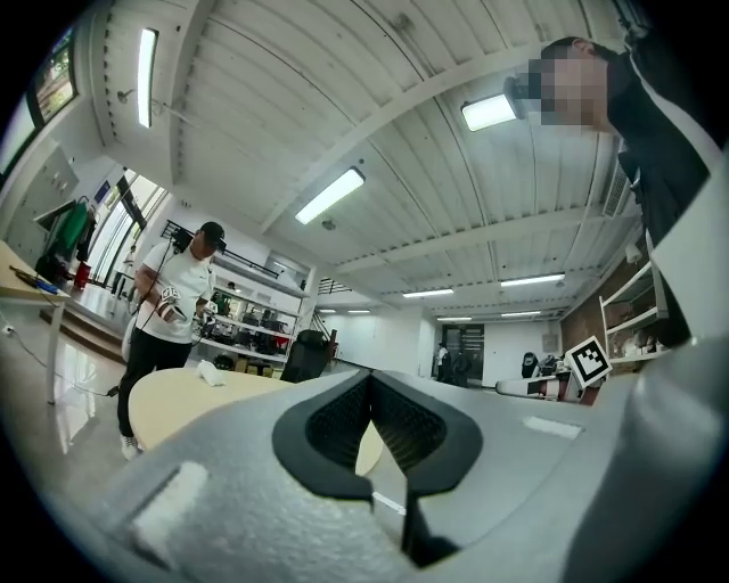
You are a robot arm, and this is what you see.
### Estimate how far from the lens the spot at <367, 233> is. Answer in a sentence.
The spot at <367, 233> is at a depth of 282 centimeters.

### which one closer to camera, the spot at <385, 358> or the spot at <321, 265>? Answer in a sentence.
Measured from the camera, the closer of the spot at <385, 358> and the spot at <321, 265> is the spot at <321, 265>.

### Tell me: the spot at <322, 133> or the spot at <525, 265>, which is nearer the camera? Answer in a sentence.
In the depth comparison of the spot at <322, 133> and the spot at <525, 265>, the closer one is the spot at <322, 133>.

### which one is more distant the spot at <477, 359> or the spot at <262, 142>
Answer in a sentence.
Of the spot at <477, 359> and the spot at <262, 142>, the one farther from the camera is the spot at <477, 359>.

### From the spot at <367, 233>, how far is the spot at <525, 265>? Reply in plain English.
Straight-line distance, the spot at <367, 233> to the spot at <525, 265>: 313 centimeters.

